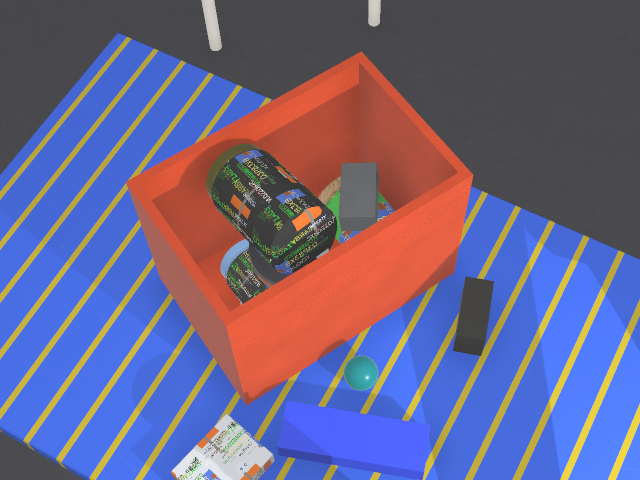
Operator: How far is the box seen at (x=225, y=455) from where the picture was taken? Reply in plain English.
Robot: The image puts the box seen at (x=225, y=455) at a depth of 110.6 cm.
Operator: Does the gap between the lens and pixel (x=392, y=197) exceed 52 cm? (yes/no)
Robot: Yes
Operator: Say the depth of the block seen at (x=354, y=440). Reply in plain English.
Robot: From the lens, the block seen at (x=354, y=440) is about 110.5 cm away.
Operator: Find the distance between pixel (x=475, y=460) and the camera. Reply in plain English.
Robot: The distance from the camera to pixel (x=475, y=460) is 112.2 cm.
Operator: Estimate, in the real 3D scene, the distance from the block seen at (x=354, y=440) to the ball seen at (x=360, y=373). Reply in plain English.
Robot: The actual distance between the block seen at (x=354, y=440) and the ball seen at (x=360, y=373) is close to 7.6 cm.
